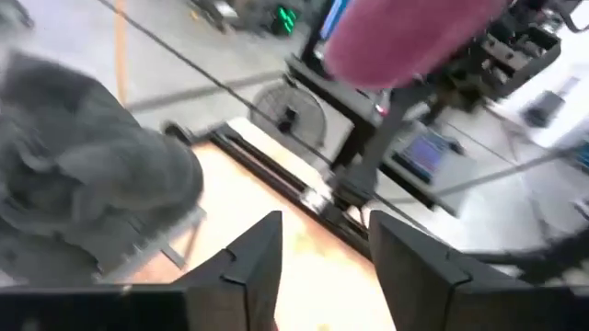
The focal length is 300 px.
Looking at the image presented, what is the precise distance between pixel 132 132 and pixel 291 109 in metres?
1.82

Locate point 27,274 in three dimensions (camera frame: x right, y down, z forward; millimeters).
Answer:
(-228, 90, 250)

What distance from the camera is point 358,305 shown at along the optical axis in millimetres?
576

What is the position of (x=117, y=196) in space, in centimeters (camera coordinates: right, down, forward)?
(-16.5, 2.6, 27.2)

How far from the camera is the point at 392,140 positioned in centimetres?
63.9

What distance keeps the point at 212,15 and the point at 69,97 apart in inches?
170.14

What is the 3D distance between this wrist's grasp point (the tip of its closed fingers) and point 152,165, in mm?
261

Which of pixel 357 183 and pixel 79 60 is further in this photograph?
pixel 79 60

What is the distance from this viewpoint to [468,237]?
2631 mm

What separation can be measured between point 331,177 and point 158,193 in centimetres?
56.2

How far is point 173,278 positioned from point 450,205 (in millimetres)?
809

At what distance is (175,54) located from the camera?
2872 mm

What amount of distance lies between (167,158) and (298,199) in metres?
0.41

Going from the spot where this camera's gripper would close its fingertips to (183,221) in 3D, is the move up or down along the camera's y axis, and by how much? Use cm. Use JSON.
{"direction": "down", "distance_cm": 4.9}

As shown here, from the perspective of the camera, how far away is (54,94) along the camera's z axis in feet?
0.98

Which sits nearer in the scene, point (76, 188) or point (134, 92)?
point (76, 188)

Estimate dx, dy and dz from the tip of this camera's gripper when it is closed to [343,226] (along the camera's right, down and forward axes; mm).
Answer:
(101, 119, 596)

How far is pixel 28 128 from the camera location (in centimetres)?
26.4

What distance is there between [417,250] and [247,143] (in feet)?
2.47

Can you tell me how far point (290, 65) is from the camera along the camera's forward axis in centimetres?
111.9

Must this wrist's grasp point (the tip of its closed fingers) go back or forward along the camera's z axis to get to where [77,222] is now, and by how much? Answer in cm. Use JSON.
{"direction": "forward", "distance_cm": 13.5}

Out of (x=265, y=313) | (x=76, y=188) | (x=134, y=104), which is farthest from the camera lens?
(x=134, y=104)

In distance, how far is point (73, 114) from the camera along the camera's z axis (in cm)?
30.2

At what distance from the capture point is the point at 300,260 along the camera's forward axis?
601 mm

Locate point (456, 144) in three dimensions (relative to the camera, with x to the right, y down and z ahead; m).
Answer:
(0.762, -0.113, 1.412)

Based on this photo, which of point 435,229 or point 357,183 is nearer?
point 357,183

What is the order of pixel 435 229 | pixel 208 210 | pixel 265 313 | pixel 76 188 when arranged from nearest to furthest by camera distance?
pixel 265 313 < pixel 76 188 < pixel 208 210 < pixel 435 229
